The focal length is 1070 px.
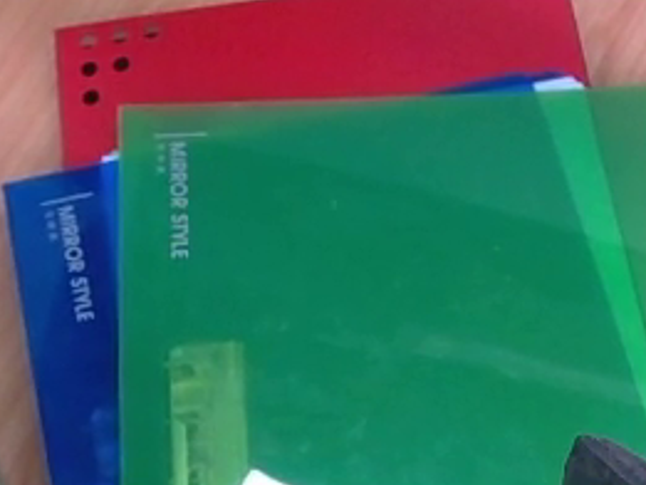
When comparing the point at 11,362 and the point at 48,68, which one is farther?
the point at 48,68

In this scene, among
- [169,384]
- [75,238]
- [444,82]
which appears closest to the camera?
[169,384]

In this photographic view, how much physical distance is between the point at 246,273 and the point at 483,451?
0.12 m

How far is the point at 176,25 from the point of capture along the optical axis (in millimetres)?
502

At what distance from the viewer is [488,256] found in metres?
0.45

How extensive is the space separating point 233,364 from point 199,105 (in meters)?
0.12

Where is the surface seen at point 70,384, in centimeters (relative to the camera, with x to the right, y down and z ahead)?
(-10.4, 5.8, 42.9)

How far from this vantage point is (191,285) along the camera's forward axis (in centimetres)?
43.5

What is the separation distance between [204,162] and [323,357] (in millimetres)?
98

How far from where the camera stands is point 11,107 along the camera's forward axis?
0.51 meters

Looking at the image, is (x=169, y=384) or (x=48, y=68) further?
(x=48, y=68)

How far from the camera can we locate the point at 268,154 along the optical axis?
0.46m

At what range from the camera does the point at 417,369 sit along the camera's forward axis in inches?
16.79

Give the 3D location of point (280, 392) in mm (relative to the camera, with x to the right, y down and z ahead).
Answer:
(-17, 60, 420)

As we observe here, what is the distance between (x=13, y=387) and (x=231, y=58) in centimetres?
17.8

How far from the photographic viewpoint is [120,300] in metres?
0.44

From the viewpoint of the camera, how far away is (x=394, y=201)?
1.483 ft

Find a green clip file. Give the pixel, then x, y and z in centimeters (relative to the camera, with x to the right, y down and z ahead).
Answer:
(387, 466), at (2.4, 8.7, 41.1)
